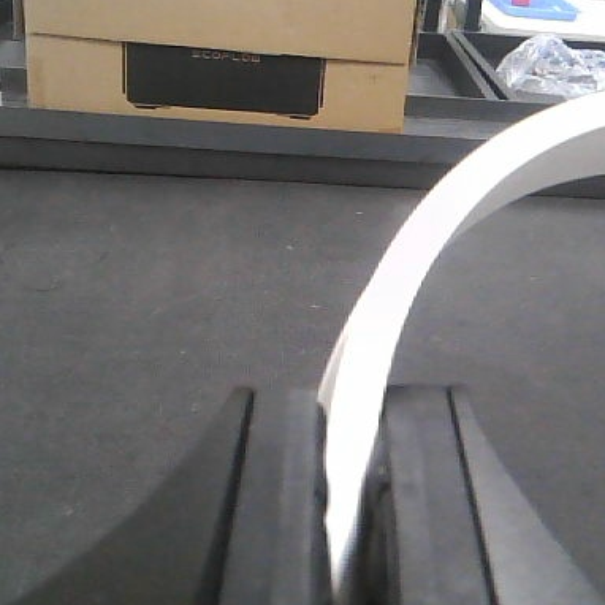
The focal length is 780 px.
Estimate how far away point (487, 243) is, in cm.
91.2
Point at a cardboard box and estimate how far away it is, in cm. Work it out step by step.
Pixel: (171, 24)
Edge pixels: (24, 11), (412, 45)
Span in the image = sqrt((412 - 24)^2 + (45 - 11)^2) = 389 px
Real span: about 45.0 cm
Distance = focal length * real span / span in the image = 780 * 45.0 / 389 = 90.2 cm
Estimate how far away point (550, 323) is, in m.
0.776
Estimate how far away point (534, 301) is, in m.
0.811
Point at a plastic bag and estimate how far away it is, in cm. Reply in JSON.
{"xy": [545, 67], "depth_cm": 175.9}
